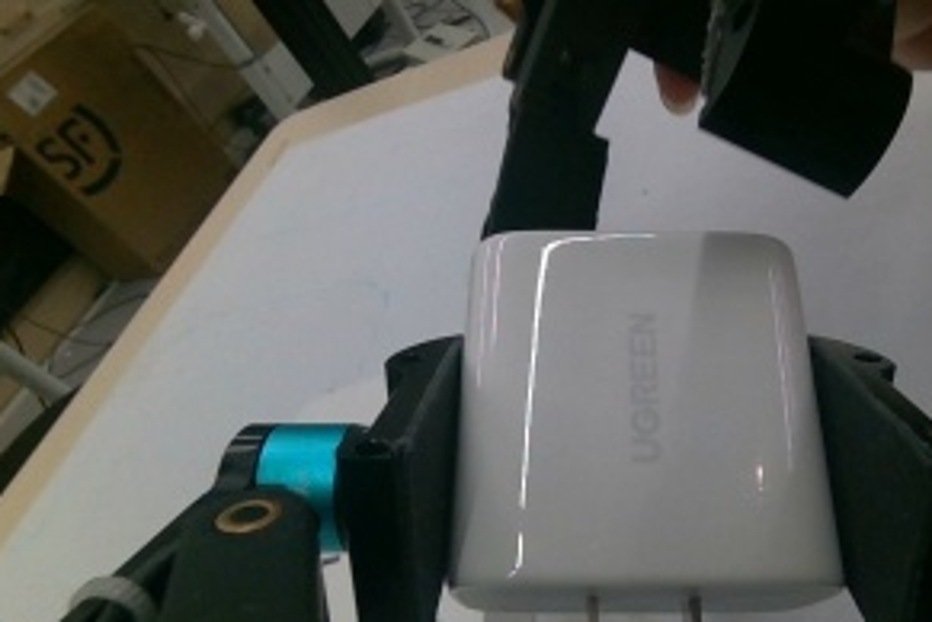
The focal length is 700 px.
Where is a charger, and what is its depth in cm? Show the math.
Location: (642, 504)
Edges: (462, 423), (818, 423)
Size in the image = 818 - 462 = 356 px
Real size ≈ 4.2 cm
Depth = focal length · real size / size in the image = 700 · 4.2 / 356 = 8.3 cm
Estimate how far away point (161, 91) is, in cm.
235.2
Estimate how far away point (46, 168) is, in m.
2.053
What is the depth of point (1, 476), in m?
0.952
